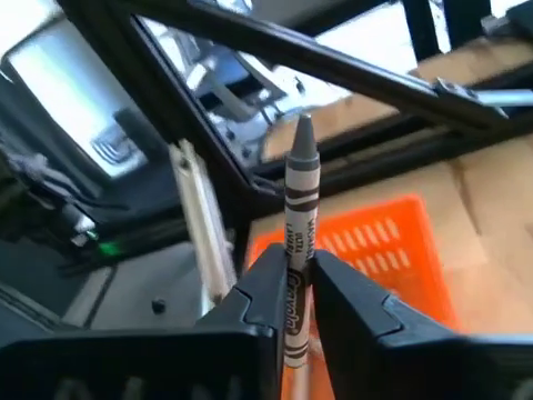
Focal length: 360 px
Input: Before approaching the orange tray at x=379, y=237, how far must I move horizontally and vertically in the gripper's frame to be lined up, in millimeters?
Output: right by 56 and down by 45
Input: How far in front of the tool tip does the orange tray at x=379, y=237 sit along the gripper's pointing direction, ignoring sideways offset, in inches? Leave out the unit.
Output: 4.3
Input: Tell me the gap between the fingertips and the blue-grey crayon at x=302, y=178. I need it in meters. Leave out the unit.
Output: 0.031
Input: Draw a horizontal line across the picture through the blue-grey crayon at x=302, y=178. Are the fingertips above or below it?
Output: below
